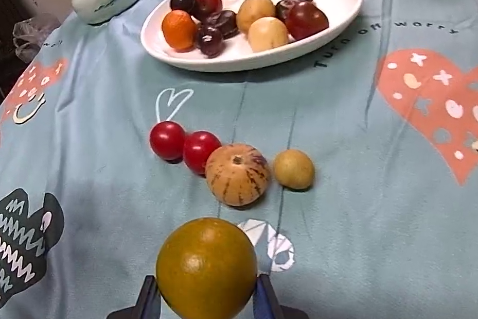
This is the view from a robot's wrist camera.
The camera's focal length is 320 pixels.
Prompt: Reading the scene left to right like a line of text, which comes first, the smooth yellow-green citrus or the small pale fruit @ x=293, y=169? Return JSON.
Response: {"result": "the smooth yellow-green citrus"}

Prompt: To place a cup beside the small pale fruit @ x=293, y=169 on the side away from the smooth yellow-green citrus, should it go right or left of the small pale fruit @ x=293, y=169 in the image? Return JSON.
Response: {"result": "right"}

Prompt: If a cord tied at the lens exactly reached the small pale fruit @ x=293, y=169, would it be too short for the smooth yellow-green citrus? Return JSON.
Response: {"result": "no"}

Prompt: If the arm drove the camera straight at either of the striped tan melon or the smooth yellow-green citrus at the same speed, which would leave more time to stop before impact? Return JSON.
Response: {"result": "the striped tan melon"}

